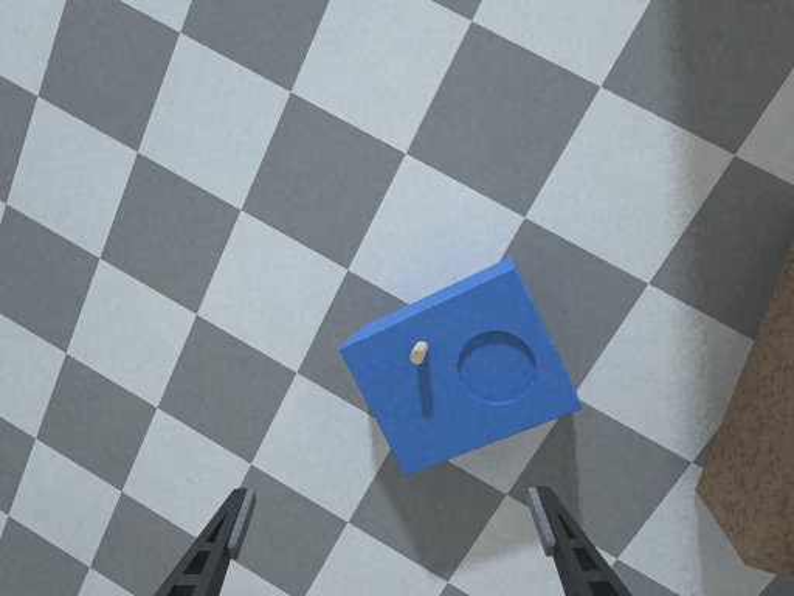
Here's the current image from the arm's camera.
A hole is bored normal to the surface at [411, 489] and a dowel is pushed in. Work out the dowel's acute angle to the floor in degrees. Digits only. 90
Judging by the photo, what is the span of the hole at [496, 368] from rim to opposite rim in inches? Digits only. 1.2
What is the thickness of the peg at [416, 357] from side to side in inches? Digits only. 0.2
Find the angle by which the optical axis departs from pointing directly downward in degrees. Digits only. 16
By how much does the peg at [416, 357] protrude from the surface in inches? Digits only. 0.5
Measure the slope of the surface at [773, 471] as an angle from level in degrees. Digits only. 90
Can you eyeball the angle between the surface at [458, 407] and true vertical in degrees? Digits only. 90
